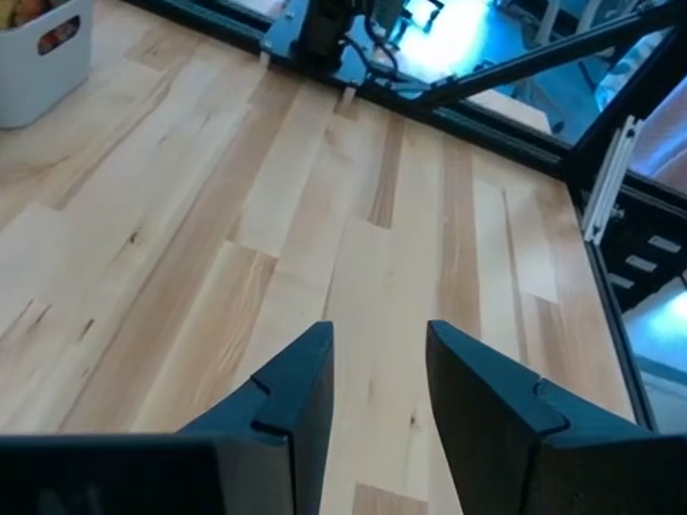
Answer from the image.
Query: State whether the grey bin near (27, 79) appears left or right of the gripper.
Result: The answer is left.
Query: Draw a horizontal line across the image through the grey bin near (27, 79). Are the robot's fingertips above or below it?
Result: The robot's fingertips appear below the grey bin near (27, 79) in the image.
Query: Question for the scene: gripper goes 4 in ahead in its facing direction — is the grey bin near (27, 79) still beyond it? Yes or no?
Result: yes
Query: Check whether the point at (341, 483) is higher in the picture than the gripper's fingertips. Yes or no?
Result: No.
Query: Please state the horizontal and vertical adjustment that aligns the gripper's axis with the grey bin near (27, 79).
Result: Shift 9.4 in to the left and 2.6 in up.
